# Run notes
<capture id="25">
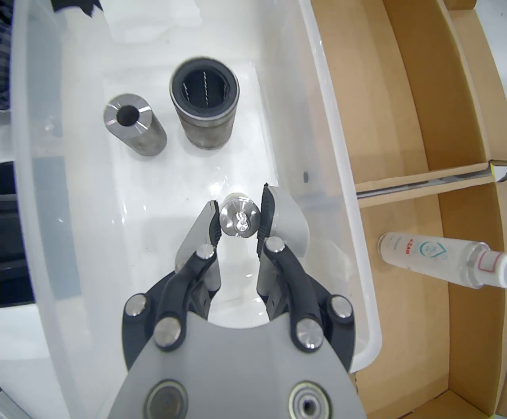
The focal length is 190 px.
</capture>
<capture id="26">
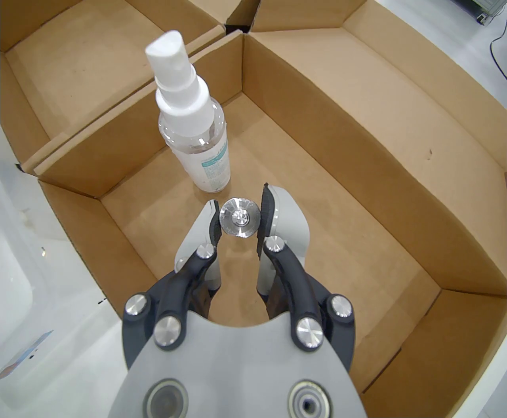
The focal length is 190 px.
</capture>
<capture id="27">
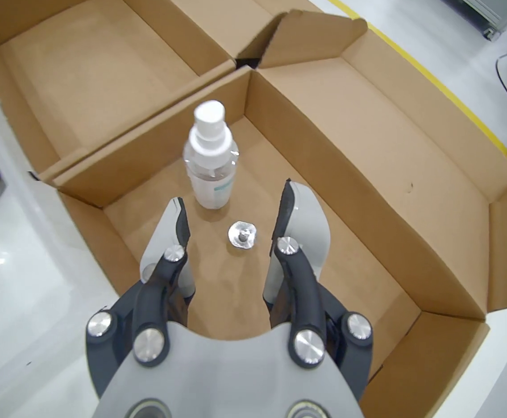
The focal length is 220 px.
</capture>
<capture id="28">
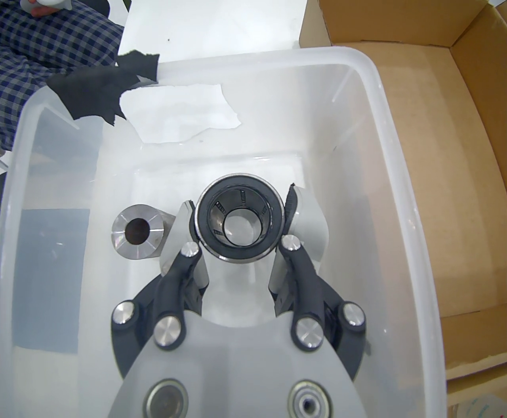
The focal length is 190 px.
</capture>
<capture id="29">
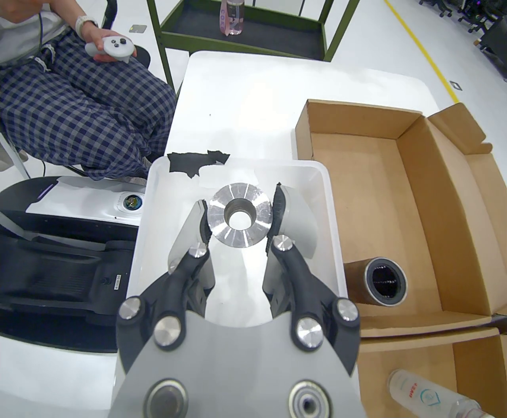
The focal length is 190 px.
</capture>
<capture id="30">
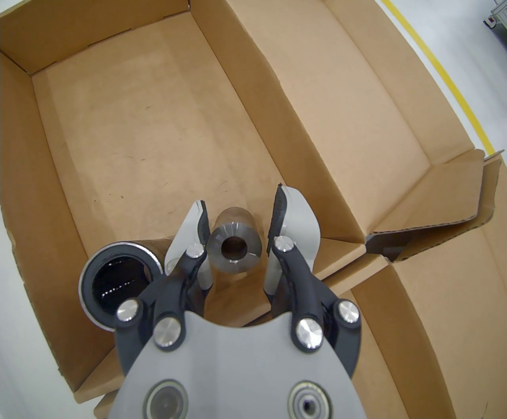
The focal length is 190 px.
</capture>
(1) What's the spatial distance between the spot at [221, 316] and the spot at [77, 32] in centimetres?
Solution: 30.8 centimetres
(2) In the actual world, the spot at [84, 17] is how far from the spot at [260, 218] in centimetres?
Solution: 27.3 centimetres
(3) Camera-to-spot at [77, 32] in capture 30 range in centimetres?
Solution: 18.0 centimetres
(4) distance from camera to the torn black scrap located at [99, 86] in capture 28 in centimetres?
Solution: 10.1 centimetres
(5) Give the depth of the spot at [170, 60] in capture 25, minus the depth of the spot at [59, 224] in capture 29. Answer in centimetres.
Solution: -31.2 centimetres
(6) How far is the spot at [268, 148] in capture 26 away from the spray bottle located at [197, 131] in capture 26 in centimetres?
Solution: 12.2 centimetres
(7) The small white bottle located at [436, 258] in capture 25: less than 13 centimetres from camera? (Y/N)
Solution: N
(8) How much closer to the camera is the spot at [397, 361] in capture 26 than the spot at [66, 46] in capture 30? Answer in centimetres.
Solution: 3.0 centimetres
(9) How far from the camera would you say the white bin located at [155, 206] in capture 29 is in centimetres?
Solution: 19.9 centimetres
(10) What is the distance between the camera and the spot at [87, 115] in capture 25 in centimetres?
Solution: 18.2 centimetres
